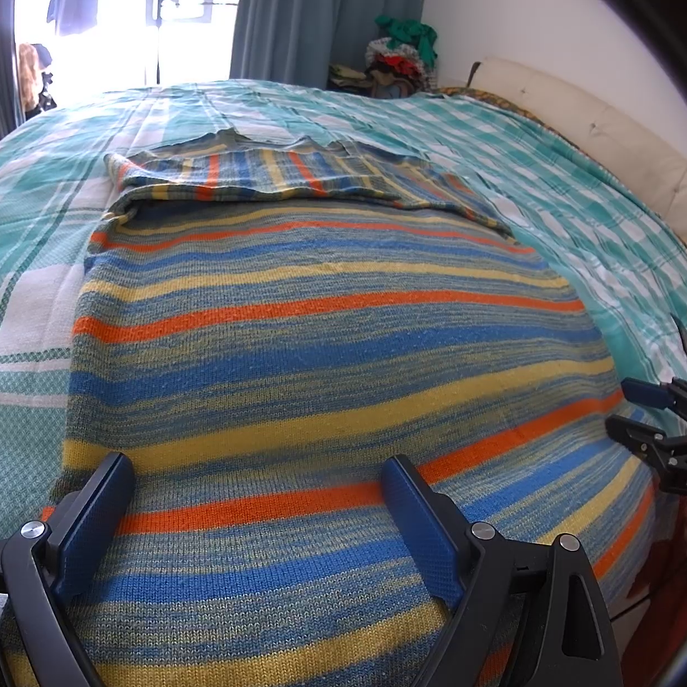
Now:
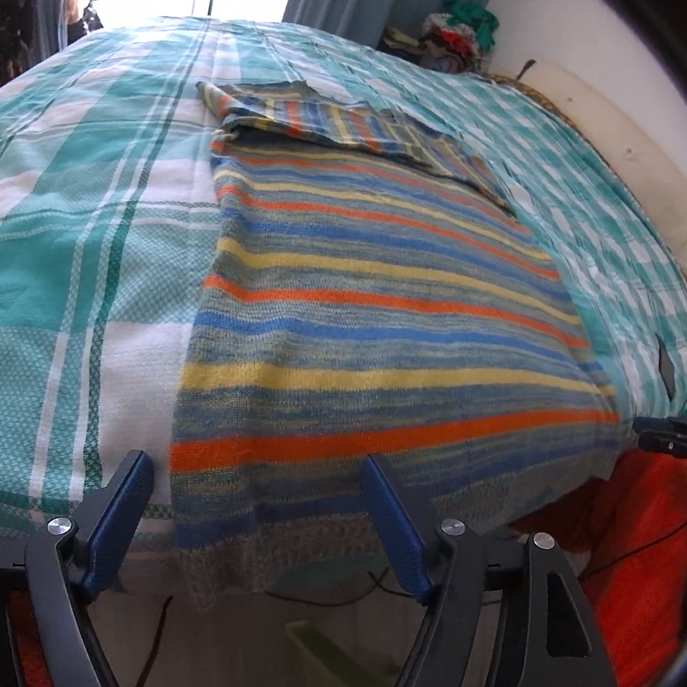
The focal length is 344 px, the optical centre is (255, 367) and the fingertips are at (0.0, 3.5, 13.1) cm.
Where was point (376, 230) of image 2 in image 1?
[319, 336]
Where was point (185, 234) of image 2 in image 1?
[25, 421]
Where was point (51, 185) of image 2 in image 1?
out of view
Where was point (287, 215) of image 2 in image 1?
[170, 347]
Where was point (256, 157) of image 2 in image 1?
[154, 241]
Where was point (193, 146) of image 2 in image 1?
[78, 241]
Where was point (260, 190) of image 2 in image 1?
[138, 302]
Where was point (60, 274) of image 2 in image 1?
out of view
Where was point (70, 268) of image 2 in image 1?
out of view
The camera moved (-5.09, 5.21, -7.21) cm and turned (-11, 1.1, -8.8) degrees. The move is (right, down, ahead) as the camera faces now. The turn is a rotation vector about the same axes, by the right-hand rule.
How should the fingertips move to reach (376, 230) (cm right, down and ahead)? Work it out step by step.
Match in image 1: (319, 336)
Lens distortion: too large to triangulate
Estimated depth ≈ 19.9 cm
Right of the camera ≈ 7.7 cm
Down from the camera ≈ -8.8 cm
Offset = (right, down, depth) - fingertips = (7.7, -8.8, 19.9) - (0.0, 3.5, 13.1) = (7.7, -12.3, 6.8) cm
If I closed now, would that point be between the fingertips? no
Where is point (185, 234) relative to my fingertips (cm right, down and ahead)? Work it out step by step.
Match in image 1: (25, 421)
Lens distortion: too large to triangulate
Estimated depth ≈ 16.9 cm
Right of the camera ≈ -3.7 cm
Down from the camera ≈ -7.0 cm
Offset = (right, down, depth) - fingertips = (-3.7, -7.0, 16.9) - (0.0, 3.5, 13.1) = (-3.7, -10.5, 3.8) cm
If I closed now, would that point be between the fingertips? no
